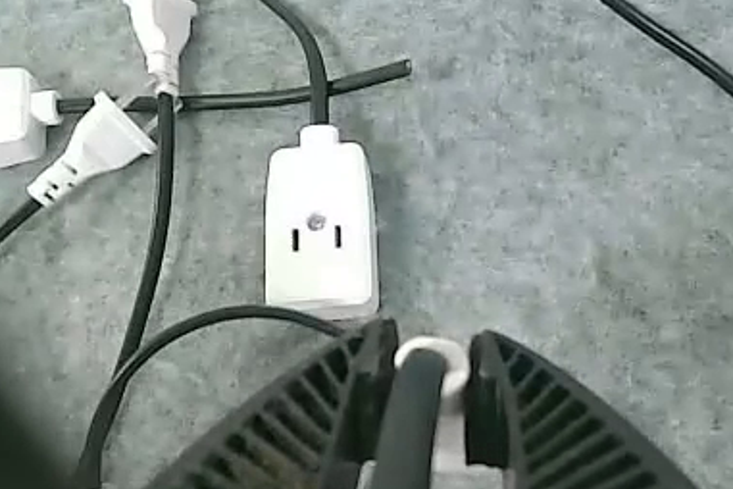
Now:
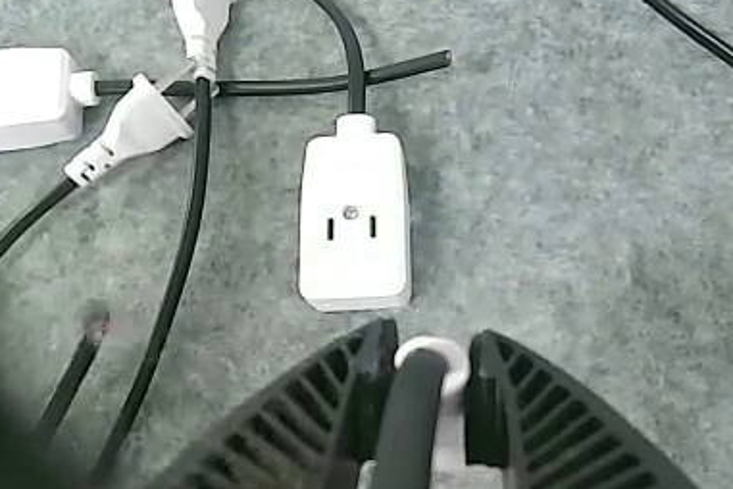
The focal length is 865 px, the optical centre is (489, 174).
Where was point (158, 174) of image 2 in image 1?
[123, 191]
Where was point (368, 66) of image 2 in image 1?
[331, 76]
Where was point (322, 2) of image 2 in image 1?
[283, 14]
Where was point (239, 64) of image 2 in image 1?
[201, 78]
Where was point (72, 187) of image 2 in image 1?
[36, 207]
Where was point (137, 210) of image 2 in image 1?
[102, 228]
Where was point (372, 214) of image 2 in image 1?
[337, 224]
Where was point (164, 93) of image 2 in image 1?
[126, 109]
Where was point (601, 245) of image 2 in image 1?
[566, 246]
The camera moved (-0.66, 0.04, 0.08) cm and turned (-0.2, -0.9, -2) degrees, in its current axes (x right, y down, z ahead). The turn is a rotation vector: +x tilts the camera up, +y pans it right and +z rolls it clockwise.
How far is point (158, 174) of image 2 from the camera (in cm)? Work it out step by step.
Match in image 1: (123, 191)
Lens distortion: small
Without the rotation = (123, 191) rotated by (0.2, 0.9, 2) degrees = (139, 175)
Shift in x = 139 - 158 = -19 px
Pixels from centre = 139 - 489 = -350 px
Depth = (focal length * move right - pixels from centre * move ahead) / shift = (865 * (-0.66) - (-350) * 0.08) / (-19) = (-570.9 - (-28)) / (-19) = -542.9 / (-19) = 28.6 cm
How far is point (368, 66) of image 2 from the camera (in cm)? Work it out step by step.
Match in image 1: (331, 76)
Lens distortion: small
Without the rotation = (331, 76) rotated by (0.2, 0.9, 2) degrees = (348, 68)
Shift in x = 348 - 368 = -20 px
Pixels from centre = 348 - 489 = -141 px
Depth = (focal length * move right - pixels from centre * move ahead) / shift = (865 * (-0.66) - (-141) * 0.08) / (-20) = (-570.9 - (-11.28)) / (-20) = -559.62 / (-20) = 28.0 cm
